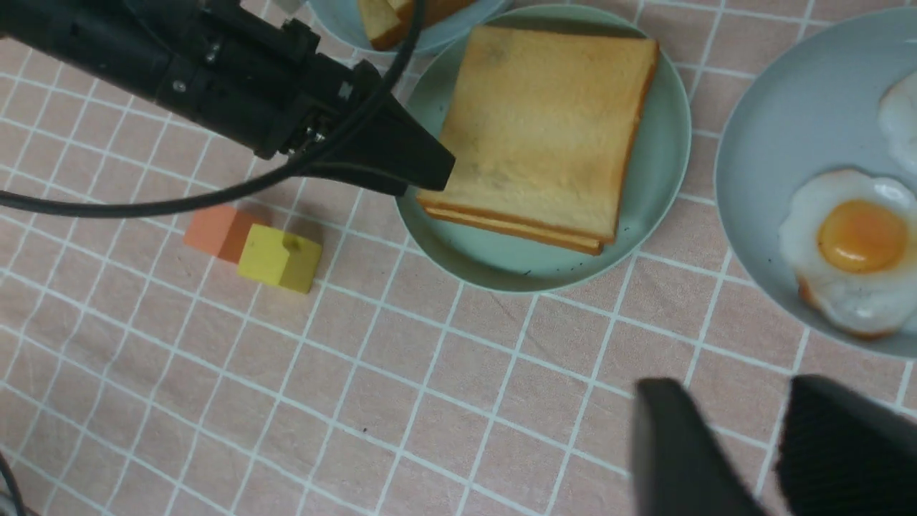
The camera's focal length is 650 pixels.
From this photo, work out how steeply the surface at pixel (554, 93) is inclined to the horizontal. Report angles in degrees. 7°
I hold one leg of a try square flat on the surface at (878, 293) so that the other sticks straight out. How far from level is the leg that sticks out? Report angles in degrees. 81°
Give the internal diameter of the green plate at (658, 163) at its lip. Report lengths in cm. 17.0cm
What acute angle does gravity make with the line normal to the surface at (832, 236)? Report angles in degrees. 18°
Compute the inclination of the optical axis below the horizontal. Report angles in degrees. 65°
